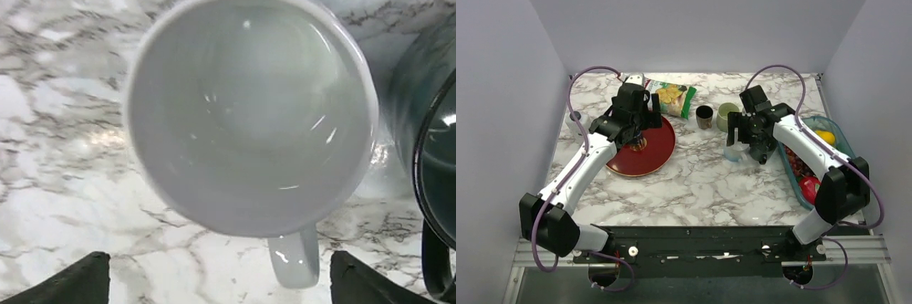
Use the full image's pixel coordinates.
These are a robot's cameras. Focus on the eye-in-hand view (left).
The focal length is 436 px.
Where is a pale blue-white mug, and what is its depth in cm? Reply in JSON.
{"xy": [249, 108], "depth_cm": 23.4}
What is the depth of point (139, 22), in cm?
22.3
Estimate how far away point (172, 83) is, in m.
0.171
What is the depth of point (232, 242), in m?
0.274
